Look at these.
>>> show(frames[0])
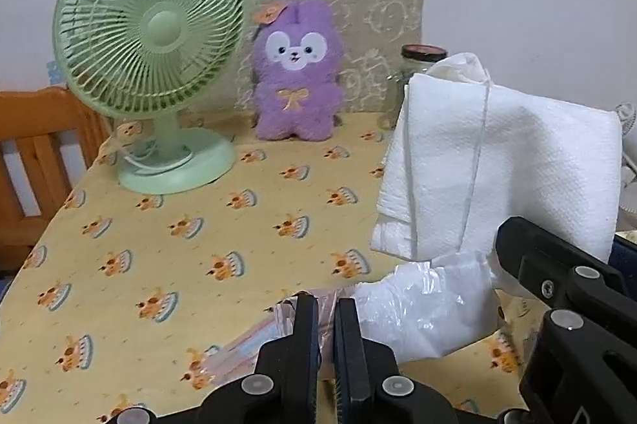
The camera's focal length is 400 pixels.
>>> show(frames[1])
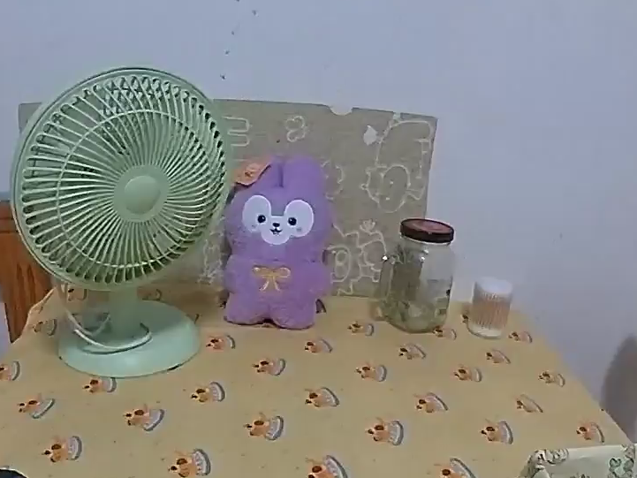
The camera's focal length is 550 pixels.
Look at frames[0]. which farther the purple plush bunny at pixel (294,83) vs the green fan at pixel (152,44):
the purple plush bunny
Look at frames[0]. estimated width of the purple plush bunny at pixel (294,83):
0.129 m
